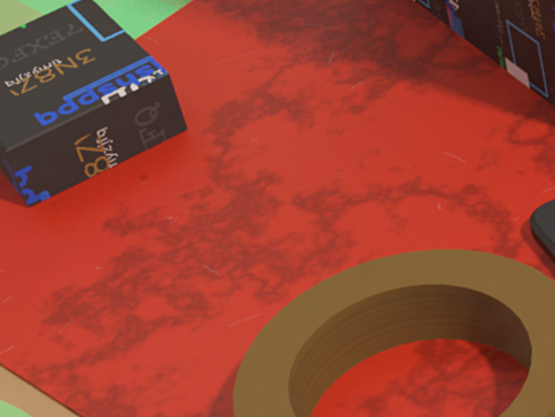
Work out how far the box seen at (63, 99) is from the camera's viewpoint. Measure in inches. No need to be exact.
~27 inches.
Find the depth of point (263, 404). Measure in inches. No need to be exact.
~21 inches.
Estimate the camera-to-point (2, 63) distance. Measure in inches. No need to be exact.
~29 inches.
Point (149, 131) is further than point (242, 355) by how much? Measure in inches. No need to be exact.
~4 inches.
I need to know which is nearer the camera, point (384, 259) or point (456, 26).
Point (384, 259).
